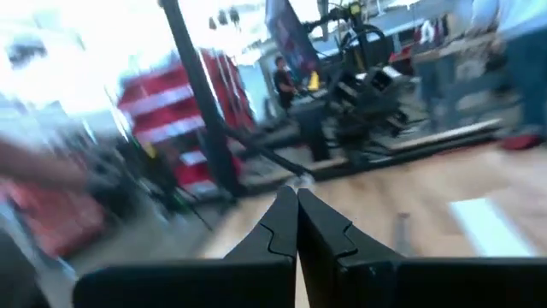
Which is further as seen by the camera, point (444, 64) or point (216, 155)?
point (444, 64)

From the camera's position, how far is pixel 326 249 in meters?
0.067

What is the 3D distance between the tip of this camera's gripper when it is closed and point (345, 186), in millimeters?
590

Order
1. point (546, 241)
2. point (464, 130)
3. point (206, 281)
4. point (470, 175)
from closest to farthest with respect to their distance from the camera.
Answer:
point (206, 281)
point (546, 241)
point (470, 175)
point (464, 130)

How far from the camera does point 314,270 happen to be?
0.077 meters

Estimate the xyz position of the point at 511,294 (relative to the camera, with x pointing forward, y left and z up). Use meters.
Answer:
(0.036, -0.031, -0.018)

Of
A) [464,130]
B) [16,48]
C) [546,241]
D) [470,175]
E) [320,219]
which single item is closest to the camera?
[320,219]

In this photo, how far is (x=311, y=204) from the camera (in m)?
0.089

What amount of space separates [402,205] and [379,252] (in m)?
0.497

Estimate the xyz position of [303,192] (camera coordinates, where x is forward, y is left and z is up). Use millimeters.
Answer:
(101, -12, -13)

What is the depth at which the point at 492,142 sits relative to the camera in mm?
628

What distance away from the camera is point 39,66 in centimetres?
232.5

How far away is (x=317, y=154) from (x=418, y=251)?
776 mm

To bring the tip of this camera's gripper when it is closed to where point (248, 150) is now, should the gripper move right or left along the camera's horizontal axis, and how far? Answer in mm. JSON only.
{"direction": "left", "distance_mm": 78}

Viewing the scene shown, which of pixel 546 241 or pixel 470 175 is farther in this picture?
pixel 470 175

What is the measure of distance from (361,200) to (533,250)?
0.941ft

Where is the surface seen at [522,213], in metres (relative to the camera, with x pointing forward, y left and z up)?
(0.380, -0.346, -0.080)

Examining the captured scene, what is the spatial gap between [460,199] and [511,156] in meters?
0.188

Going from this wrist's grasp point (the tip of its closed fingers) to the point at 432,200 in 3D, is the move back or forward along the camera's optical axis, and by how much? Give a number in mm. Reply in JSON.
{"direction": "forward", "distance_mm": 376}

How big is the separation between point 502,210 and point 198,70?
714mm

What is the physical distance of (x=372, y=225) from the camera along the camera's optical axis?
47.6 centimetres

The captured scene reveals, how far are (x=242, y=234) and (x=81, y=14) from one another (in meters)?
2.615

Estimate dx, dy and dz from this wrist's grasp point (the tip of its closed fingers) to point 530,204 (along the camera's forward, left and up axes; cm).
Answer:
(28.2, -35.7, -5.2)

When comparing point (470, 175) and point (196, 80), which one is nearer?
point (470, 175)

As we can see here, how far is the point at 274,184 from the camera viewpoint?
81.0cm

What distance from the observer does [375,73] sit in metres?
0.546

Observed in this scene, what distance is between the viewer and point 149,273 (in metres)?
0.035
